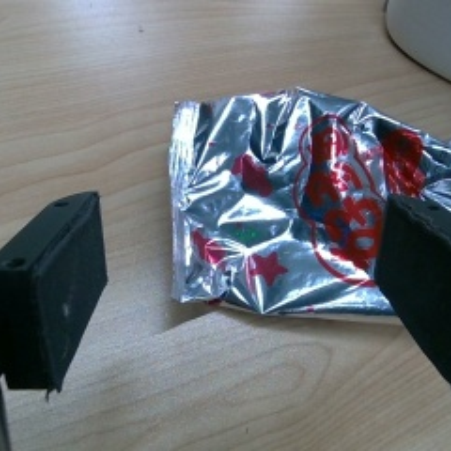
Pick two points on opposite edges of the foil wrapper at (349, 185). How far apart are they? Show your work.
Real size ≈ 9.2 cm
Edge pixels: (349, 100), (349, 318)
Apparent size = 318 − 100 = 218 px
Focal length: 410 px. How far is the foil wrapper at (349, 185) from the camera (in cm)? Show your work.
Distance = focal length × real size ÷ apparent size = 410 × 9.2 ÷ 218 = 17.3 cm
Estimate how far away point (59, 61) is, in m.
0.22
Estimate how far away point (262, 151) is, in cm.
17.3
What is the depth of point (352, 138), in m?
0.17
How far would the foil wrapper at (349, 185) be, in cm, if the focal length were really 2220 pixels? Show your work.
Distance = focal length × real size ÷ apparent size = 2220 × 9.2 ÷ 218 = 93.7 cm
